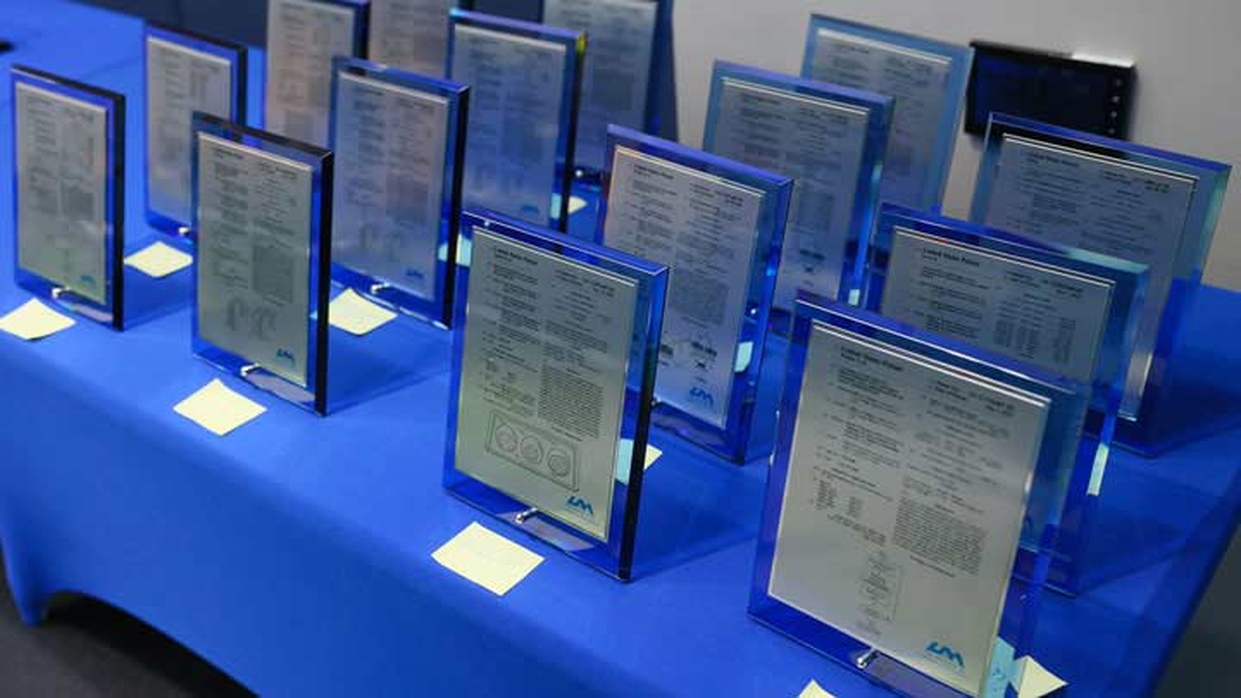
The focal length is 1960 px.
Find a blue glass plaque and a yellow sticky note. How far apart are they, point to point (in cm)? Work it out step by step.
Blue glass plaque: at (1021, 323), depth ≈ 137.3 cm
Yellow sticky note: at (486, 559), depth ≈ 140.9 cm
Difference across the image ≈ 41.4 cm
Depth difference = 140.9 - 137.3 = 3.6 cm
Total distance = √(difference across the image² + depth difference²) = √(41.4² + 3.6²) = 41.6 cm
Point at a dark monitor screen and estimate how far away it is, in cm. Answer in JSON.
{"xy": [1048, 90], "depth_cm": 228.4}
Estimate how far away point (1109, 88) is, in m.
2.23
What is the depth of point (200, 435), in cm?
154.0
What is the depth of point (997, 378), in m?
1.21
